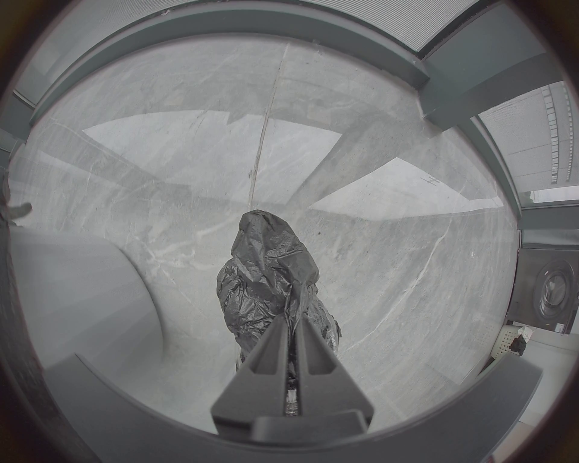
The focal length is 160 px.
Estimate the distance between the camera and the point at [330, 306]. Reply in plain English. About 17.8 cm from the camera.
